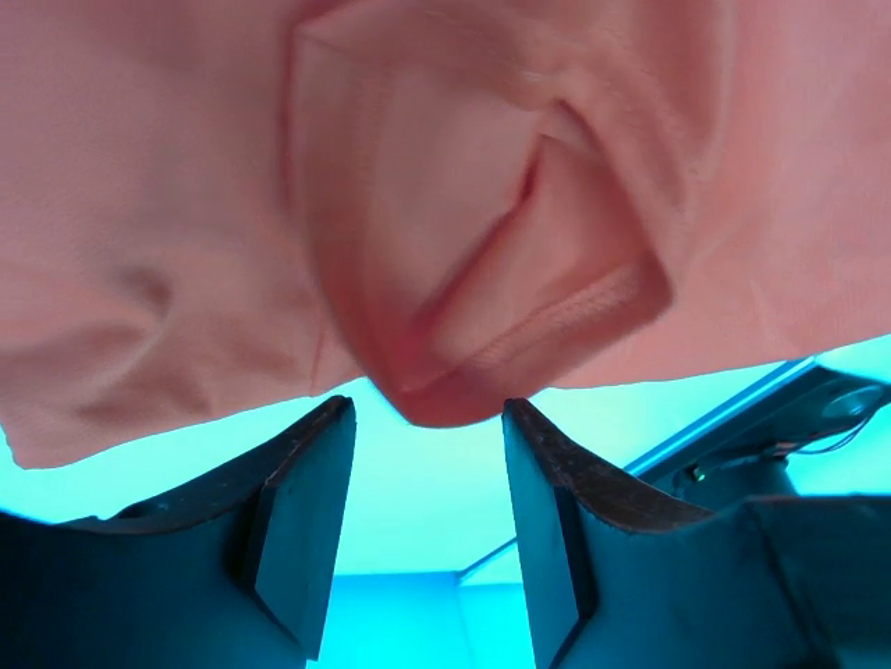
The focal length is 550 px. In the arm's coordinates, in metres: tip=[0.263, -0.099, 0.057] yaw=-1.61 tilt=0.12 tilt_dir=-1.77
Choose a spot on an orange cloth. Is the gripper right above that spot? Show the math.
Orange cloth: pixel (468, 202)
Going straight down, the gripper lands at: (419, 333)
Gap right in the image ~ 0.015 m
Gap up in the image ~ 0.042 m
Image right, in the arm's axes = (cos(yaw), sin(yaw)) = (cos(-1.61), sin(-1.61)) = (-0.039, -0.999)
Image up, in the arm's axes = (-sin(yaw), cos(yaw)) = (0.999, -0.039)
Move = gap right * image right + gap up * image up = 0.015 * (-0.039, -0.999) + 0.042 * (0.999, -0.039) = (0.041, -0.017) m
Goal = tip + move = (0.263, -0.099) + (0.041, -0.017) = (0.304, -0.116) m
Distance to move = sqrt(0.041**2 + (-0.017)**2) = 0.044 m
Lined up (within 0.02 m)? 0.044 >= 0.02, so no
